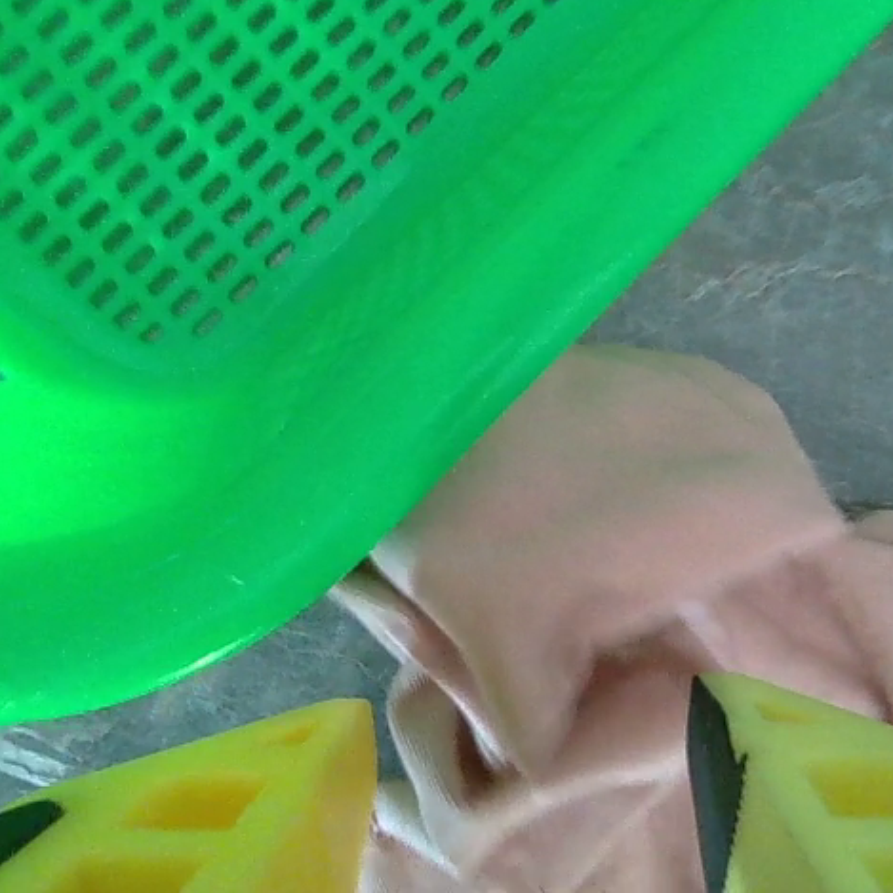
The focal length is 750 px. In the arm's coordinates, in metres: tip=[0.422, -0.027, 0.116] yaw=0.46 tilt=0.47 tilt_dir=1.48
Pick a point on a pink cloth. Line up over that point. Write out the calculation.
Pink cloth: at (636, 535)
Where the gripper would land: (448, 580)
Error right in the image ≈ 0.044 m
Error up in the image ≈ 0.007 m
Image right, in the arm's axes = (cos(yaw), sin(yaw)) = (cos(0.46), sin(0.46)) = (0.896, 0.444)
Image up, in the arm's axes = (-sin(yaw), cos(yaw)) = (-0.444, 0.896)
Move = error right * image right + error up * image up = 0.044 * (0.896, 0.444) + 0.007 * (-0.444, 0.896) = (0.036, 0.026) m
Target = tip + move = (0.422, -0.027) + (0.036, 0.026) = (0.458, -0.001) m
Distance to move = sqrt(0.036^2 + 0.026^2) = 0.044 m
Lined up already (within 0.02 m)? 0.044 >= 0.02, so no
